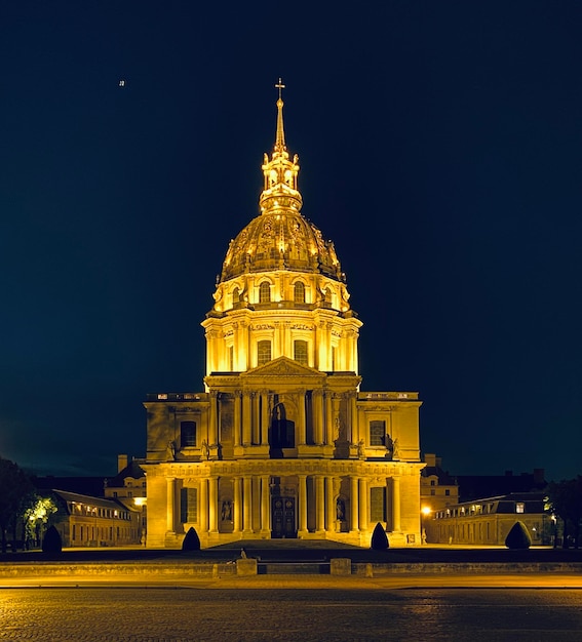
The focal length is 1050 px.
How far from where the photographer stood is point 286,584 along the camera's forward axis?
38.2 meters

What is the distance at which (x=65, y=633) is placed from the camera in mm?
22484

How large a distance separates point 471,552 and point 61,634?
43358 millimetres

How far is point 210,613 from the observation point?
26.5 metres

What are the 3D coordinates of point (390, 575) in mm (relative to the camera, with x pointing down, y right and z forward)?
(10423, 4069, 42875)

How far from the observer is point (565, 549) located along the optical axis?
75.2 metres

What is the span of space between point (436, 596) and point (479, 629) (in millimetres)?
9493

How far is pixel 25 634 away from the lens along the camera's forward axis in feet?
72.8

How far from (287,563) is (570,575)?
12659 millimetres

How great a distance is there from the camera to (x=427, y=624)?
23891mm

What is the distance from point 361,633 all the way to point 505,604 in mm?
8643

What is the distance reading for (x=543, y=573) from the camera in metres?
43.9

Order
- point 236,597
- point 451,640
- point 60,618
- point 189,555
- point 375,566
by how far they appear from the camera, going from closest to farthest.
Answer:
point 451,640 < point 60,618 < point 236,597 < point 375,566 < point 189,555

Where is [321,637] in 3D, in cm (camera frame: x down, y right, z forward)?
(645, 63, 2136)

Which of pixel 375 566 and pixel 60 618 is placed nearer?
pixel 60 618

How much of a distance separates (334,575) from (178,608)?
593 inches

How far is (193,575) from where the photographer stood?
44.1 metres

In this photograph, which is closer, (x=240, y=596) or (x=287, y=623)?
(x=287, y=623)

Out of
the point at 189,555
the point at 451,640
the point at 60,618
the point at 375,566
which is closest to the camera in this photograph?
the point at 451,640

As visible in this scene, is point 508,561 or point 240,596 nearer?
point 240,596

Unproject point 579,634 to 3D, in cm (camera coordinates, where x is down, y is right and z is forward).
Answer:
(658, 605, 2200)

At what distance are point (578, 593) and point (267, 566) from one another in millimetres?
15501

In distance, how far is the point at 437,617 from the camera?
2539cm
